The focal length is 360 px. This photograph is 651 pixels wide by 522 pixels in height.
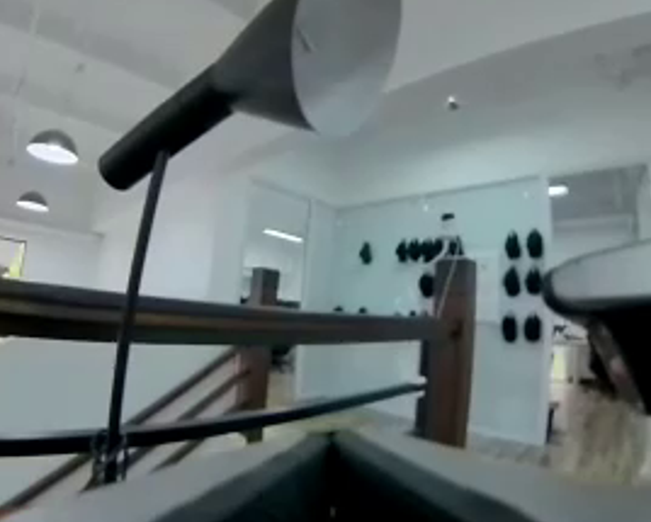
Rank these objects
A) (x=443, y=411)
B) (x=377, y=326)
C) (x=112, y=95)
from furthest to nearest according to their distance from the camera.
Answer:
(x=112, y=95) > (x=443, y=411) > (x=377, y=326)

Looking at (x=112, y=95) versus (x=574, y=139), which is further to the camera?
(x=112, y=95)

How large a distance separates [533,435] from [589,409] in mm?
1736

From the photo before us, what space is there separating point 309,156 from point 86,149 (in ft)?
12.788

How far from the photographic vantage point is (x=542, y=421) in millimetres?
3042

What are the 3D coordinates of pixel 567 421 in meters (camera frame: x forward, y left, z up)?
(3.562, -2.746, -1.824)

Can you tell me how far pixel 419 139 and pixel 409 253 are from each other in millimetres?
1412

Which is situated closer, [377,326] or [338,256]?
[377,326]

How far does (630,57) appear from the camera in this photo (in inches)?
104.87

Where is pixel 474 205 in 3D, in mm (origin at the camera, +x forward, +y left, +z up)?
(3865, -1647, 614)

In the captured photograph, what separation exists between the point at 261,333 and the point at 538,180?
3693 mm

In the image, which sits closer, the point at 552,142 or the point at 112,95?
the point at 552,142

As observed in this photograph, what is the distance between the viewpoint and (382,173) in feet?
14.947

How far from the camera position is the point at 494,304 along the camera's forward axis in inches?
141.39

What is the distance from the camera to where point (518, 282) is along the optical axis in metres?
3.463

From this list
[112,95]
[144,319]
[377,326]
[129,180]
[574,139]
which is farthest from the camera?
[112,95]

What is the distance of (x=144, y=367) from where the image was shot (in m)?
2.227

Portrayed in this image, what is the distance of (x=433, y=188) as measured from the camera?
13.450ft

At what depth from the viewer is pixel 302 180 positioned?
181.90 inches

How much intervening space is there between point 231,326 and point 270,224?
12.535ft

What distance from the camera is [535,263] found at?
3379mm

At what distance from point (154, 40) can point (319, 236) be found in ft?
10.300

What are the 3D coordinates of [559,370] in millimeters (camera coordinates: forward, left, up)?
(4493, -3239, -1514)
